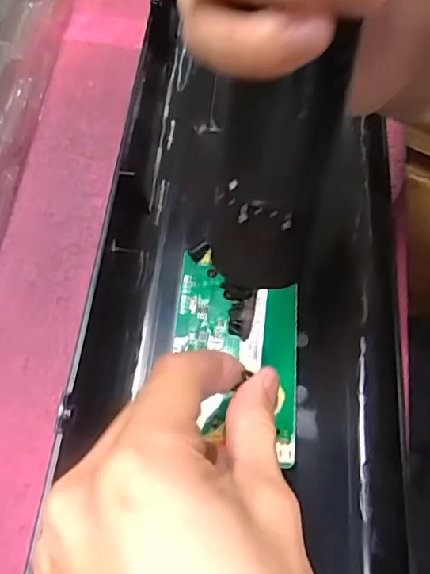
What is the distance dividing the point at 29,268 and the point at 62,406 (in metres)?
0.12

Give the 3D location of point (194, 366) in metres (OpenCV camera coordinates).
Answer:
(-0.006, 0.025, 0.176)

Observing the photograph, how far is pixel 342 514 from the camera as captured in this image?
26.3cm

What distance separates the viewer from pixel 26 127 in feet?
1.12

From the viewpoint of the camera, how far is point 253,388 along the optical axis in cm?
20.0

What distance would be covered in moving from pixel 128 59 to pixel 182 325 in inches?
7.83

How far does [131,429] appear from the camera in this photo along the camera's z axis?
0.15m

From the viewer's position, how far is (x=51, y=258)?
307 mm

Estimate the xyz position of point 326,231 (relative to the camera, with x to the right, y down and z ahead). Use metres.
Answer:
(0.064, -0.032, 0.303)

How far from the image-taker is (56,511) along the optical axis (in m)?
0.14

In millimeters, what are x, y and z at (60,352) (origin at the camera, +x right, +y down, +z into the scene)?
(-78, 33, 279)

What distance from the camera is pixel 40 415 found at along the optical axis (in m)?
0.27

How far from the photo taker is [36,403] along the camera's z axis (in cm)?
26.7

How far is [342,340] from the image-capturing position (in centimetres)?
30.2

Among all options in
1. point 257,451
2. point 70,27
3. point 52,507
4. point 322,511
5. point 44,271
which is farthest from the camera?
point 70,27

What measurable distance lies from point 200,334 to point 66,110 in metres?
0.19

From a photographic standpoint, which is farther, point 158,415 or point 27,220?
point 27,220

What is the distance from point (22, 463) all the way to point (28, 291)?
0.291 ft

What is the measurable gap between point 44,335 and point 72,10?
0.804ft

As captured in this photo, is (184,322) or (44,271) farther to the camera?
(44,271)

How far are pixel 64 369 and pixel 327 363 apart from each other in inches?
5.50

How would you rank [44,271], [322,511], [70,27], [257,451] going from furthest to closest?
[70,27], [44,271], [322,511], [257,451]
